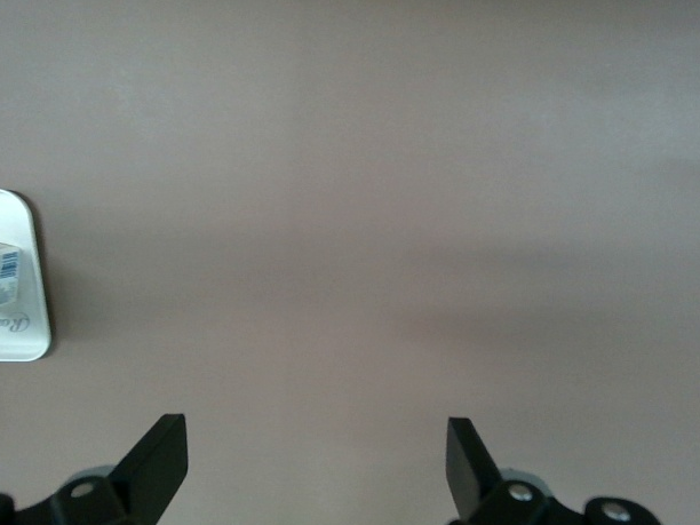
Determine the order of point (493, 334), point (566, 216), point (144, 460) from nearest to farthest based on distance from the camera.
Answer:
point (144, 460) < point (566, 216) < point (493, 334)

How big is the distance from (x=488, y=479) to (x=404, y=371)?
0.48 meters

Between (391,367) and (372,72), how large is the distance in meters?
0.36

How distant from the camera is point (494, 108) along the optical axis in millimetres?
508

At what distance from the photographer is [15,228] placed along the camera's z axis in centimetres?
53.6

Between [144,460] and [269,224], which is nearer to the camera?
[144,460]

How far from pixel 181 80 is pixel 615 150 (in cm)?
51.0

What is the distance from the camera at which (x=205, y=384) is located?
58.7cm

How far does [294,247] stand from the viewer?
54.4cm

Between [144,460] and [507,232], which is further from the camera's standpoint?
[507,232]

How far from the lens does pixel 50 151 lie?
51.7cm

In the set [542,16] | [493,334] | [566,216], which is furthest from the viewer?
[493,334]

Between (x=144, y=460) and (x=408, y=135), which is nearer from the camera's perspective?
(x=144, y=460)

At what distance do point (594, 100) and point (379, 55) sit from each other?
0.828 feet

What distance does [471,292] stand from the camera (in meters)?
0.56

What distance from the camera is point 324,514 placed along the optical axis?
0.64 metres

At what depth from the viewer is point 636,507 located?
0.315ft

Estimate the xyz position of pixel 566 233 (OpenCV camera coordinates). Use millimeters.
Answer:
(266, -35, 542)

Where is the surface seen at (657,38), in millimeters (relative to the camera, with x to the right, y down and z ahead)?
(342, -250, 492)

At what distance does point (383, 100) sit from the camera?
0.51 meters

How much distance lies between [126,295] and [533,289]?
516mm

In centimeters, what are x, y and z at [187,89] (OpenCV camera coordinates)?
(-18.5, -19.6, 50.2)

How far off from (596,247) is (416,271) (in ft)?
0.74
